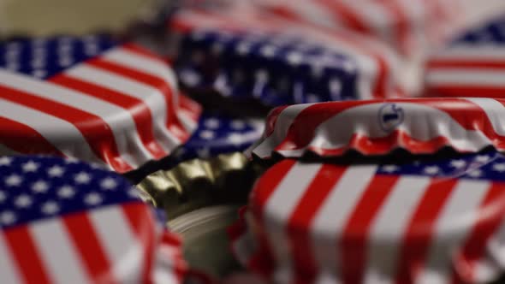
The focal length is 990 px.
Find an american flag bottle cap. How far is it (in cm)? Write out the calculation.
Location: (280, 59)
Edge pixels: (170, 30), (400, 76)
Apparent size = sqrt((400 - 170)**2 + (76 - 30)**2) = 235 px
True size ~ 2.9 cm
Depth = focal length * true size / apparent size = 990 * 2.9 / 235 = 12.2 cm
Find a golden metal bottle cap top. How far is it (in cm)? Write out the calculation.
Location: (200, 184)
Edge pixels: (144, 192), (257, 171)
Apparent size = sqrt((257 - 144)**2 + (192 - 171)**2) = 115 px
True size ~ 1.3 cm
Depth = focal length * true size / apparent size = 990 * 1.3 / 115 = 11.2 cm
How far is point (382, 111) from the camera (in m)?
0.101
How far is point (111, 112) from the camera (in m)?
0.107
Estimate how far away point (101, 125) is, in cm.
10.5
